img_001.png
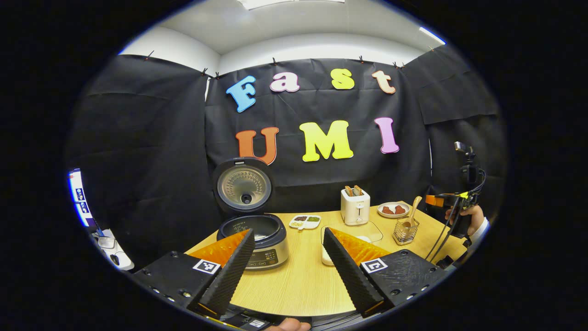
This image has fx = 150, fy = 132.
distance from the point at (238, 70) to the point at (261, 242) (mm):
1468
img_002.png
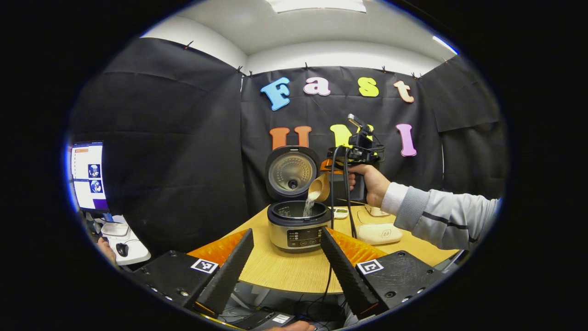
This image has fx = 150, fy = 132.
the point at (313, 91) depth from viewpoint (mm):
1080
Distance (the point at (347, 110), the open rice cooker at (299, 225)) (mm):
1055
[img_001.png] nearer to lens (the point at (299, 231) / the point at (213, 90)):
point at (299, 231)
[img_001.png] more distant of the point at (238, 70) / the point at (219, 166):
point at (238, 70)
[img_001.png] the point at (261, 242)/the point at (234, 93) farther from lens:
point at (234, 93)
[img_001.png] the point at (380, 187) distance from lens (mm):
930
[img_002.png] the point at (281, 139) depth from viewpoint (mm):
1096
